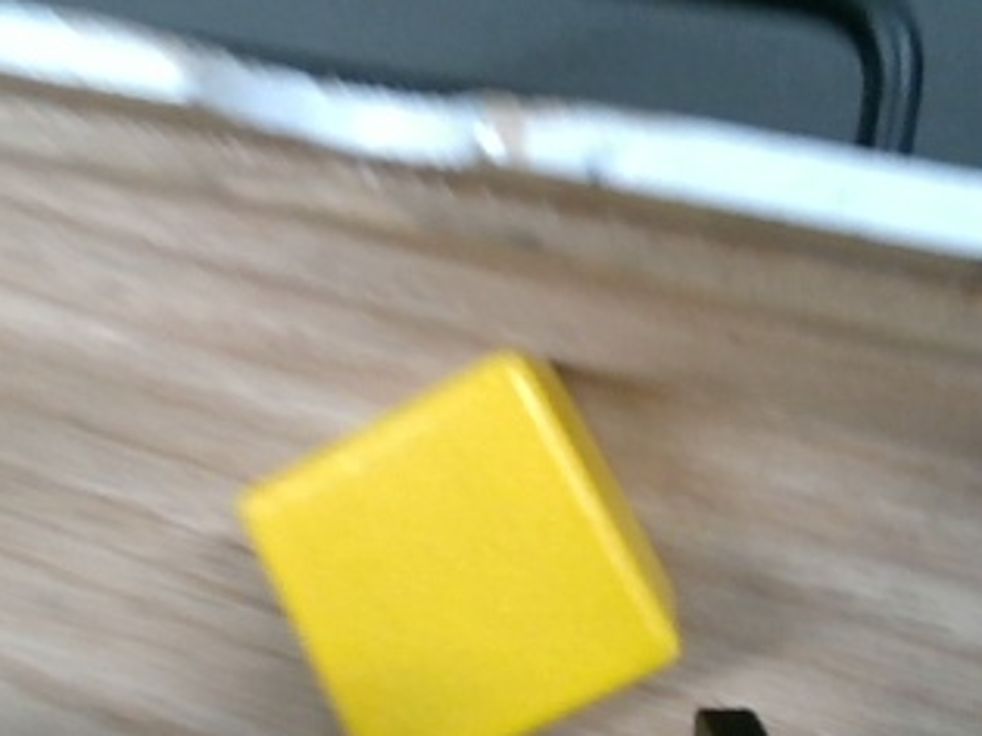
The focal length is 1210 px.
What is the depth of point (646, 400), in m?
0.208
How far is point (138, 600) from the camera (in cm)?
22.4
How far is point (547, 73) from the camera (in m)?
0.320
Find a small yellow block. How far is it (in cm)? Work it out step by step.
Pixel: (466, 572)
Edge pixels: (386, 416), (541, 725)
Size in the image = sqrt((541 - 386)^2 + (725 - 416)^2) = 346 px
Actual size: about 4.9 cm
Depth = focal length * actual size / size in the image = 1210 * 4.9 / 346 = 17.1 cm
